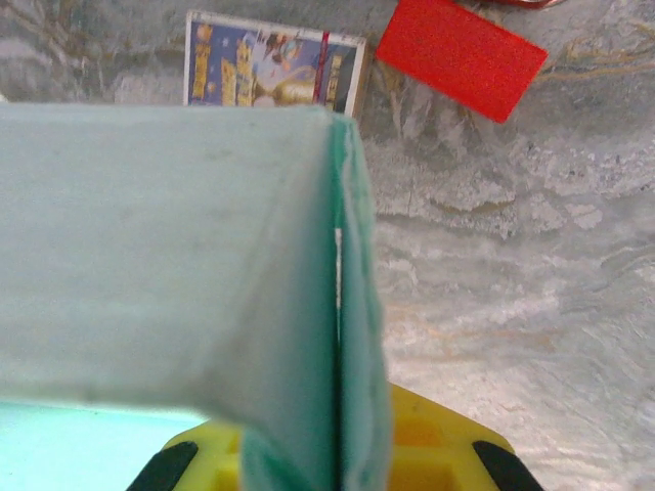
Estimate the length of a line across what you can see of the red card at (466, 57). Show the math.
Real size ≈ 5.9 cm
Endpoints: (391, 17), (526, 89)
Size in the image = √((526 − 391)² + (89 − 17)²) = 153 px
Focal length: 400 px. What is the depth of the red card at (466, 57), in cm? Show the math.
Depth = focal length × real size / size in the image = 400 × 5.9 / 153 = 15.4 cm
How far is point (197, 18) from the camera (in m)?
0.187
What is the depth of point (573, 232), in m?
0.193
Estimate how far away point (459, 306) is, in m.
0.221
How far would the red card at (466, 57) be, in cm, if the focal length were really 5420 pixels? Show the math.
Depth = focal length × real size / size in the image = 5420 × 5.9 / 153 = 209.0 cm
